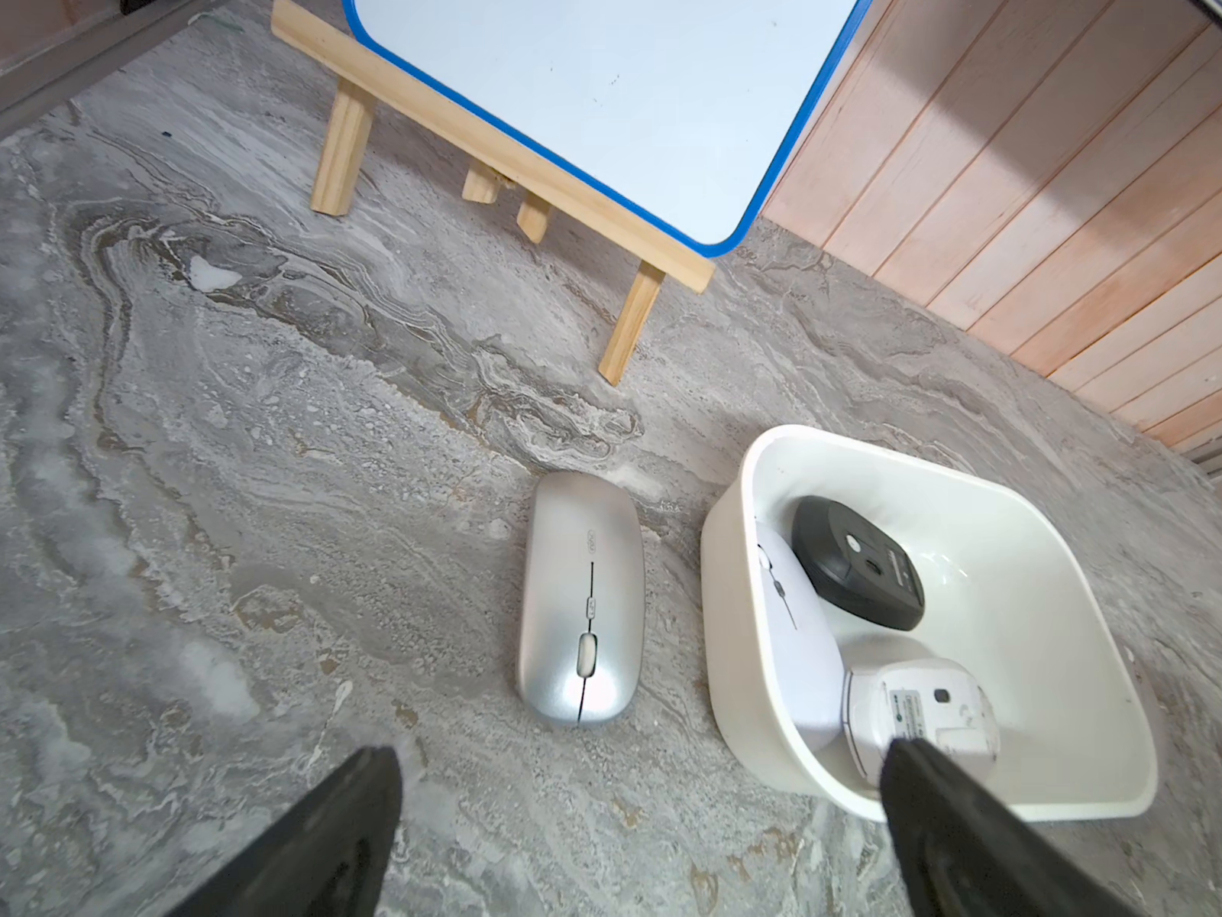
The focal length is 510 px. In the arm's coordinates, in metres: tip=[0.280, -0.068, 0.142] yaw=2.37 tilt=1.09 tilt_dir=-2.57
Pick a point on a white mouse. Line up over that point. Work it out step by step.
White mouse: at (804, 647)
Going straight down, the gripper lands at: (506, 793)
Offset right in the image: about 0.132 m
Offset up in the image: about 0.058 m
Image right, in the arm's axes = (cos(yaw), sin(yaw)) = (cos(2.37), sin(2.37)) = (-0.717, 0.697)
Image up, in the arm's axes = (-sin(yaw), cos(yaw)) = (-0.697, -0.717)
Move = offset right * image right + offset up * image up = 0.132 * (-0.717, 0.697) + 0.058 * (-0.697, -0.717) = (-0.135, 0.050) m
Goal = tip + move = (0.280, -0.068) + (-0.135, 0.050) = (0.145, -0.018) m
Distance to move = sqrt((-0.135)^2 + 0.050^2) = 0.144 m
Lined up before moving (within 0.02 m)? 0.144 >= 0.02, so no
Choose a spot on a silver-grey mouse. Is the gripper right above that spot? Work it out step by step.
Silver-grey mouse: at (580, 651)
Going straight down, the gripper lands at: (506, 793)
Offset right in the image: about 0.020 m
Offset up in the image: about 0.047 m
Image right, in the arm's axes = (cos(yaw), sin(yaw)) = (cos(2.37), sin(2.37)) = (-0.717, 0.697)
Image up, in the arm's axes = (-sin(yaw), cos(yaw)) = (-0.697, -0.717)
Move = offset right * image right + offset up * image up = 0.020 * (-0.717, 0.697) + 0.047 * (-0.697, -0.717) = (-0.047, -0.020) m
Goal = tip + move = (0.280, -0.068) + (-0.047, -0.020) = (0.233, -0.088) m
Distance to move = sqrt((-0.047)^2 + (-0.020)^2) = 0.051 m
Lined up (within 0.02 m)? 0.051 >= 0.02, so no
